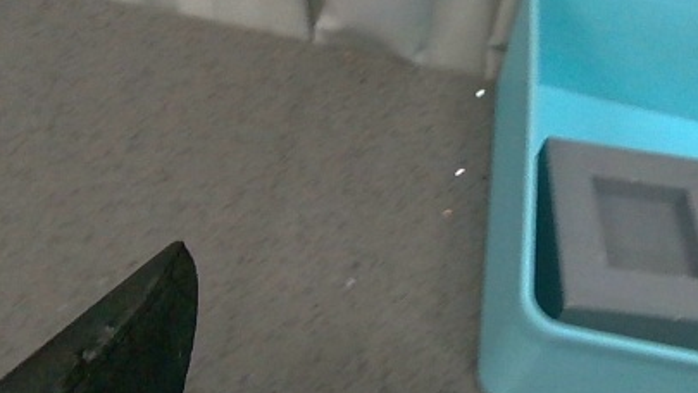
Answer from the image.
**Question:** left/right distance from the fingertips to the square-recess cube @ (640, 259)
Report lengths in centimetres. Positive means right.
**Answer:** +9.3

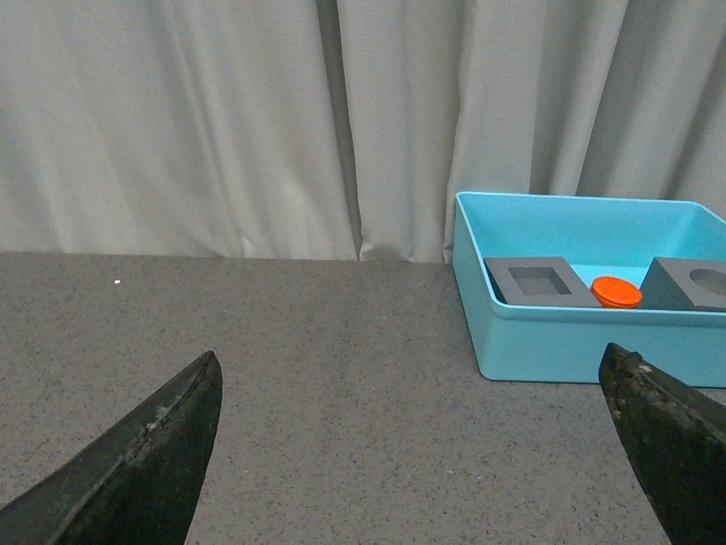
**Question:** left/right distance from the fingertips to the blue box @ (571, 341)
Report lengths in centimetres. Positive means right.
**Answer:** +18.3

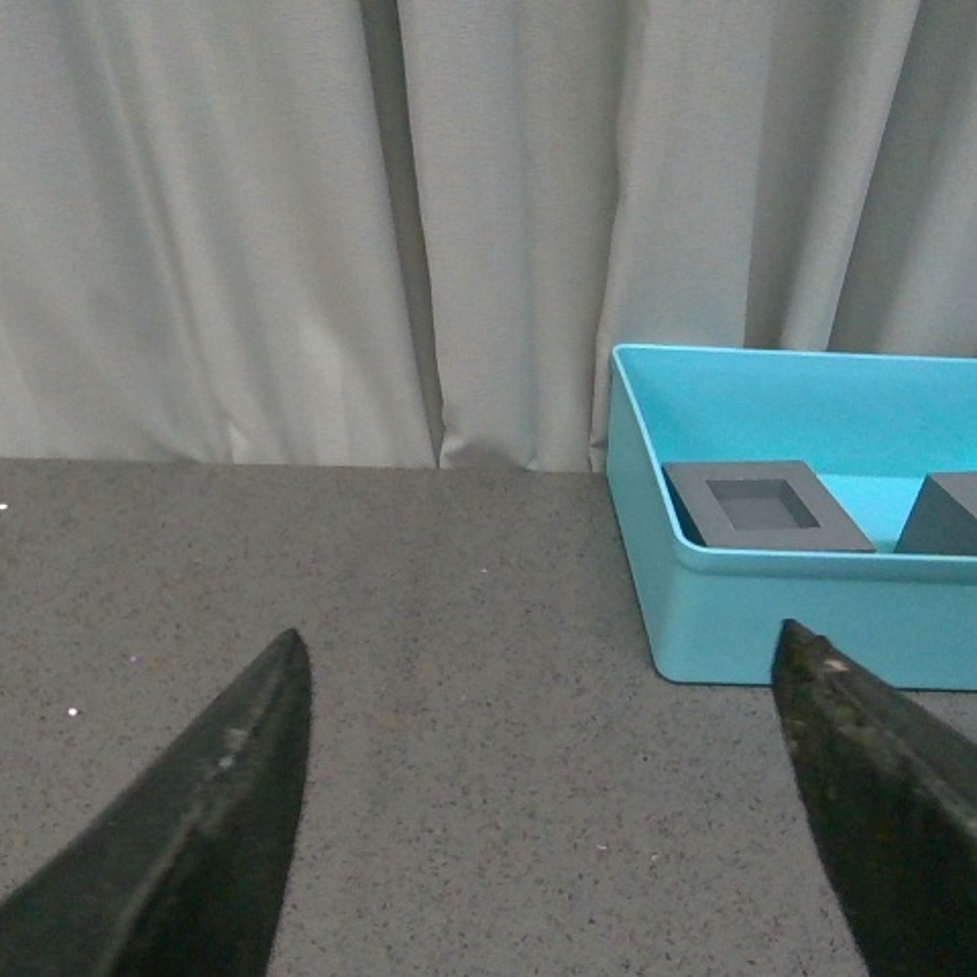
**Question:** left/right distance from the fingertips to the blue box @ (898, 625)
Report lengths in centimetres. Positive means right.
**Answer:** +22.3

